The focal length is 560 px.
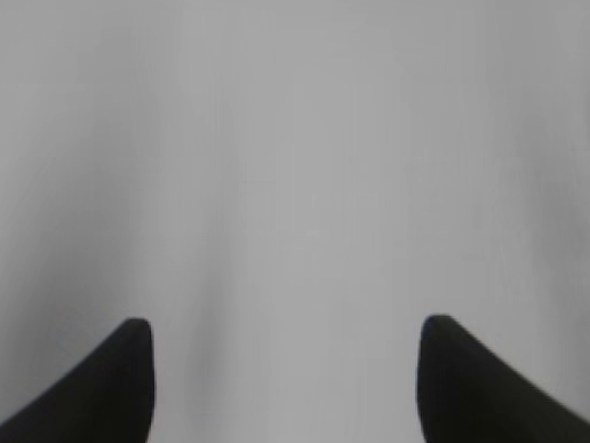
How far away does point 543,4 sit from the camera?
475 millimetres

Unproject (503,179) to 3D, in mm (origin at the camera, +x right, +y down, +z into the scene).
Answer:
(146, -30, 400)

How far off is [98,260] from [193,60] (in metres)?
0.152

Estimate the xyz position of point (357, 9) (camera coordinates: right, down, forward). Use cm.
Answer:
(4.8, -16.3, 42.9)

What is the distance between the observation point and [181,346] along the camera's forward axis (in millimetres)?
312

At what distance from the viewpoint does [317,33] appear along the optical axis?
41.2cm

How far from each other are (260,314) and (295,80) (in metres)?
0.167

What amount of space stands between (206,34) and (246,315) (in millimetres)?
199

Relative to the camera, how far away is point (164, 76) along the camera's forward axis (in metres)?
0.371

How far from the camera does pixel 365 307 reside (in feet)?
1.127

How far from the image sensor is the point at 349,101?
15.60 inches

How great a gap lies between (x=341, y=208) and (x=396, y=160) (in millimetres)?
56

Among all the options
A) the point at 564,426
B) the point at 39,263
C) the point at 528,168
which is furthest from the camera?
the point at 528,168

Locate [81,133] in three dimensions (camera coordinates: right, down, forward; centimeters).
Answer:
(-13.2, -5.5, 34.3)

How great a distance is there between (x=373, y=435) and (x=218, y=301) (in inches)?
4.41

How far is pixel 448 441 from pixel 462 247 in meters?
0.284

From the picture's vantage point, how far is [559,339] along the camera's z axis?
14.35 inches

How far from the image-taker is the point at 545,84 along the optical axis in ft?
1.452

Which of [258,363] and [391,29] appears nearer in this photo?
[258,363]

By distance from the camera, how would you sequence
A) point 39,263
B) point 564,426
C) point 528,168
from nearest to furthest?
point 564,426
point 39,263
point 528,168

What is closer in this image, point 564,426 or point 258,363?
point 564,426

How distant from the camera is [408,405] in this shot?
32.9 cm

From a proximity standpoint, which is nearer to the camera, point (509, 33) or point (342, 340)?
point (342, 340)
